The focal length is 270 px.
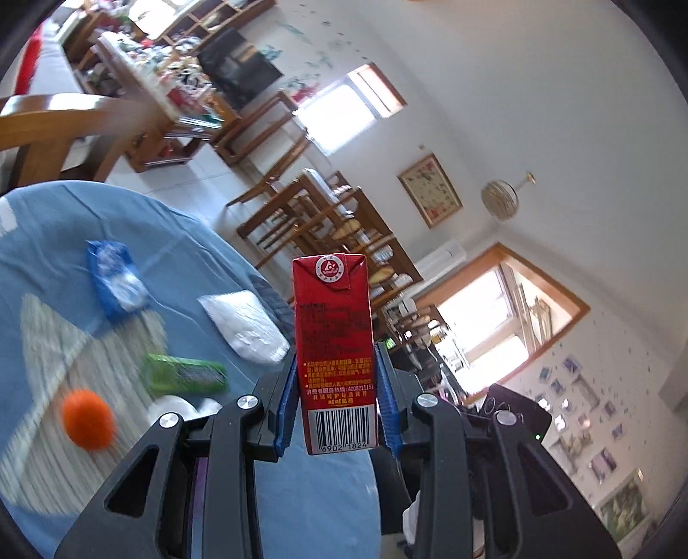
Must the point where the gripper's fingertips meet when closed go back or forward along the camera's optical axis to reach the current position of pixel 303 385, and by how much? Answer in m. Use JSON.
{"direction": "back", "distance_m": 0.032}

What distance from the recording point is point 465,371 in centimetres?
421.6

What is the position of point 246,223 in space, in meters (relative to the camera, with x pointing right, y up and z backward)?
(-0.763, 0.531, -2.067)

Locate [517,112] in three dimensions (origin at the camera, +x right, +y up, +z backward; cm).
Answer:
(167.7, 164.1, -163.8)

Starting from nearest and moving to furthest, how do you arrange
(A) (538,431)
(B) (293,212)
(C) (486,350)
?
(A) (538,431), (B) (293,212), (C) (486,350)

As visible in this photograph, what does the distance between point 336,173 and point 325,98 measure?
111.9cm

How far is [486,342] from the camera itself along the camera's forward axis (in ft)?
14.57

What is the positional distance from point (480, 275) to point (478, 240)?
599 mm

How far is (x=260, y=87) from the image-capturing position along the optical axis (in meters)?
2.47

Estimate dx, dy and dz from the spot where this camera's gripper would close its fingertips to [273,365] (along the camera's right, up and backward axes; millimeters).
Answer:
(-84, -67, -200)

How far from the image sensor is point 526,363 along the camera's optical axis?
2060 millimetres

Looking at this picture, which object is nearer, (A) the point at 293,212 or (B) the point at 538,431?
(B) the point at 538,431

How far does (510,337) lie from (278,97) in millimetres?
5470

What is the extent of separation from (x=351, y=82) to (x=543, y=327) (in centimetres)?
454.9

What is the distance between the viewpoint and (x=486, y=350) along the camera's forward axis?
4.44 meters

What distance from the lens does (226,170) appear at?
8.526 feet

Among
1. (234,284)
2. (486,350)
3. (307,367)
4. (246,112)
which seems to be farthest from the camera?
(486,350)

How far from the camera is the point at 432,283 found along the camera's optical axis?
3996mm

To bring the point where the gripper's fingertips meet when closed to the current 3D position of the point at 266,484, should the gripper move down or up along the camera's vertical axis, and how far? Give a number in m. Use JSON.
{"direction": "down", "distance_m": 0.153}

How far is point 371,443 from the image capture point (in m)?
0.10

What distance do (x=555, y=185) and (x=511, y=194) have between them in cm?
52.6

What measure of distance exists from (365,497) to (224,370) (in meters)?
0.26

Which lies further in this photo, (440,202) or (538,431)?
(440,202)

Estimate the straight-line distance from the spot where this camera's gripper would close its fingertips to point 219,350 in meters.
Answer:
0.19

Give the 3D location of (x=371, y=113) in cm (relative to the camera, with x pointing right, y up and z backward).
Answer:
(45.8, 237.8, -304.5)

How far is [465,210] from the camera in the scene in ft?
12.02

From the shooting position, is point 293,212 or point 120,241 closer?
point 120,241
